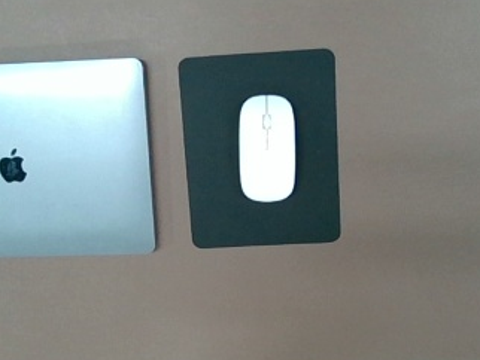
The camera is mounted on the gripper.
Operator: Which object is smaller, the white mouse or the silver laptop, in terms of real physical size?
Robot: The white mouse.
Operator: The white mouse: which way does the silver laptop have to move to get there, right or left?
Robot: Right.
